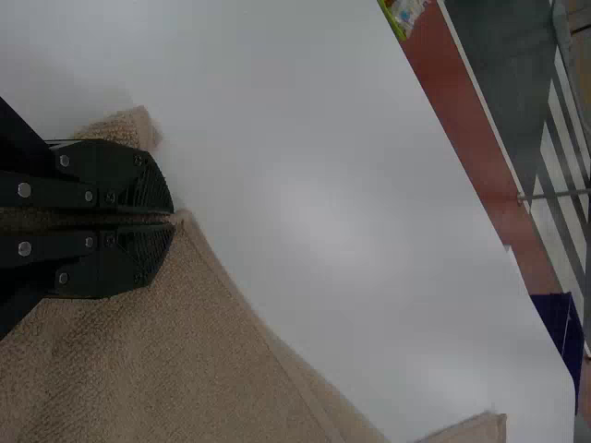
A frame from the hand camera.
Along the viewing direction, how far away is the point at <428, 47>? roughly 2317 millimetres
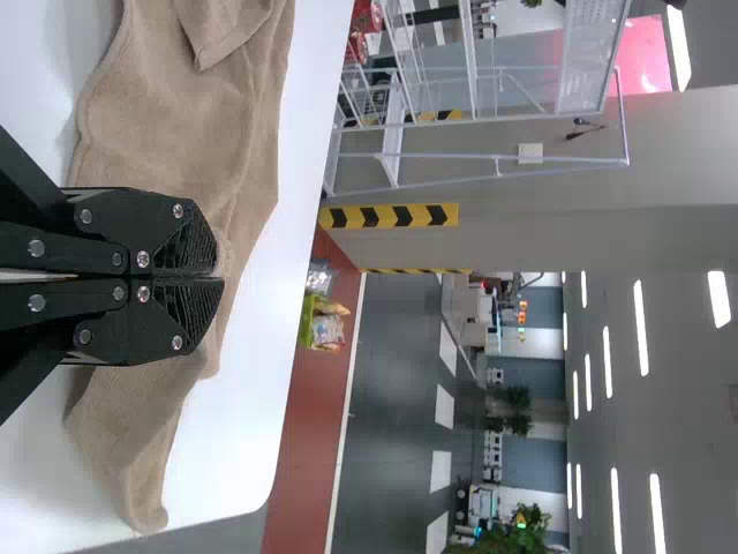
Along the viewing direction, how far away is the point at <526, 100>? roughly 2514 millimetres
